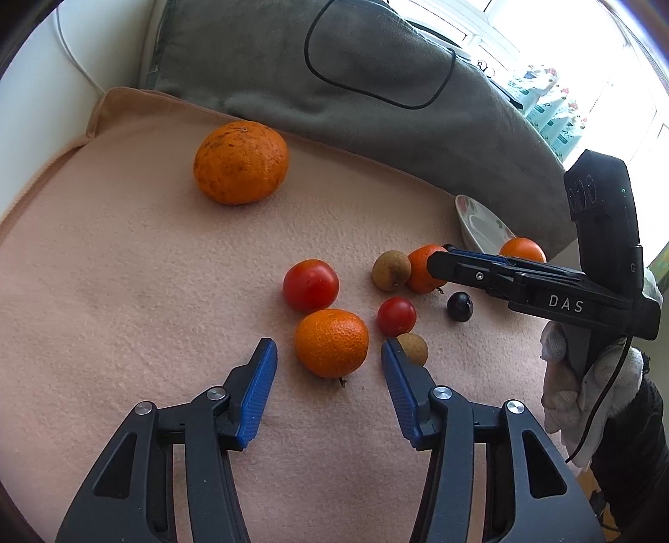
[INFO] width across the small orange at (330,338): 3.5 cm.
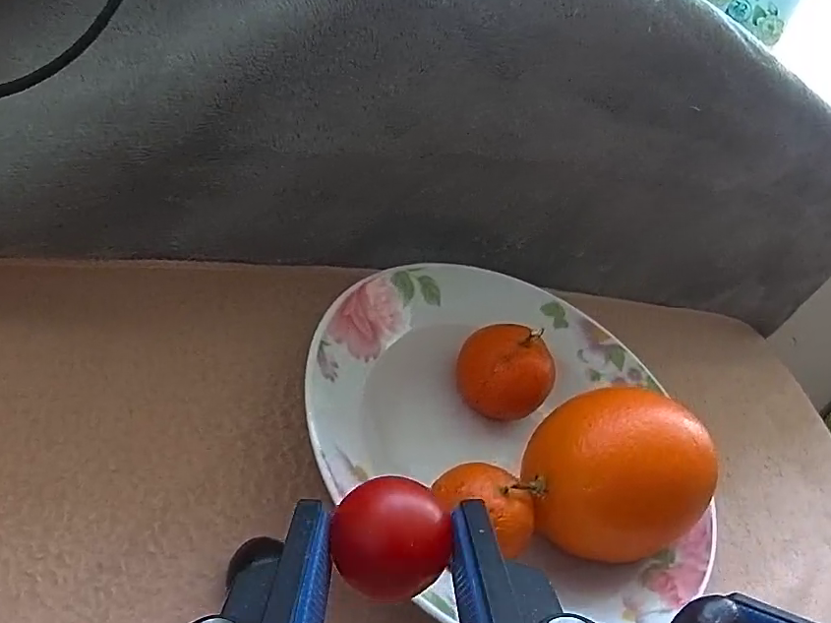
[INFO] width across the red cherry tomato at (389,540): 2.4 cm.
